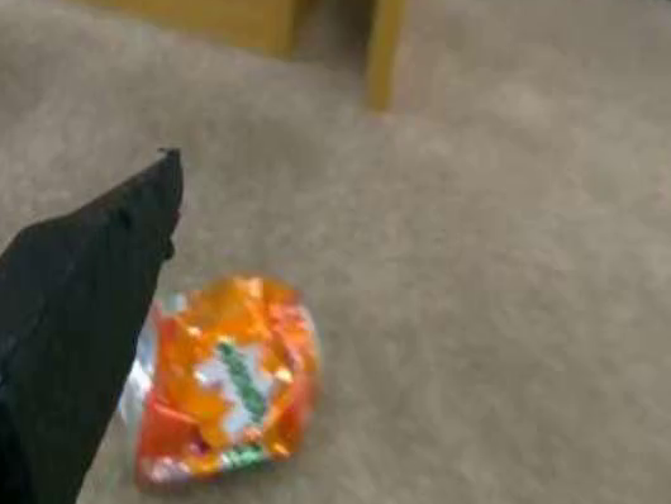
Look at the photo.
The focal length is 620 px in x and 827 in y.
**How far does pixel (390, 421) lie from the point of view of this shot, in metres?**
It's about 0.383 m away.

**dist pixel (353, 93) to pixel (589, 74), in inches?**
My estimate is 14.4 in.

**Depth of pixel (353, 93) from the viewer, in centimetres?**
The depth is 65.2 cm.

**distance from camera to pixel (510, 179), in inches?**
Approximately 23.1 in.

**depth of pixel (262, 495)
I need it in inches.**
It's 13.5 in away.

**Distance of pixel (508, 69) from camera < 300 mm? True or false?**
False.

